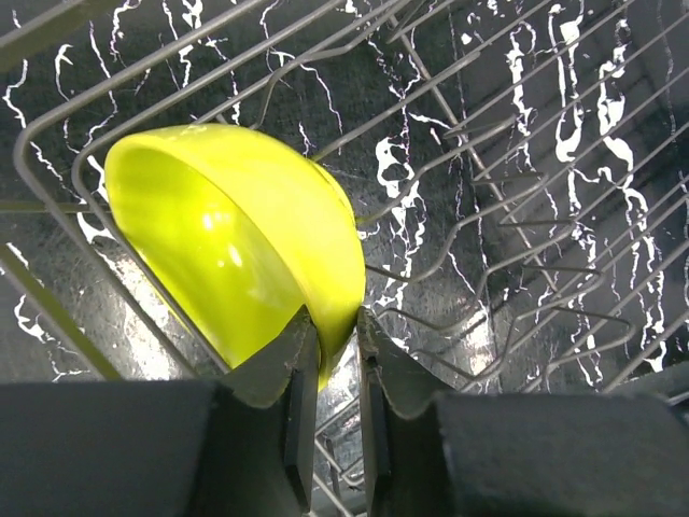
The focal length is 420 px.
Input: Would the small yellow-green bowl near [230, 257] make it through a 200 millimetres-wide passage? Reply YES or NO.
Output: YES
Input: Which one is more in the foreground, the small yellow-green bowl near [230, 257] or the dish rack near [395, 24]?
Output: small yellow-green bowl
